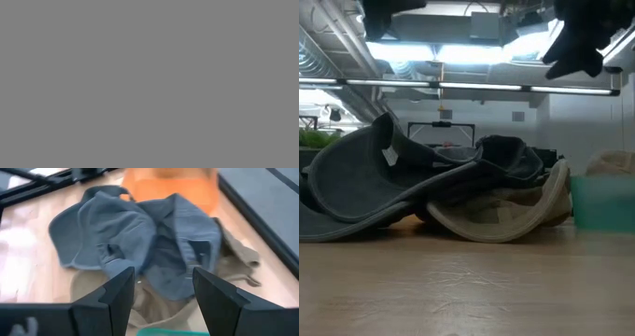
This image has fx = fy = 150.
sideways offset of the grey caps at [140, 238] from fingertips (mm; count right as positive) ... -28
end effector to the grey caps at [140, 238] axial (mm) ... 176
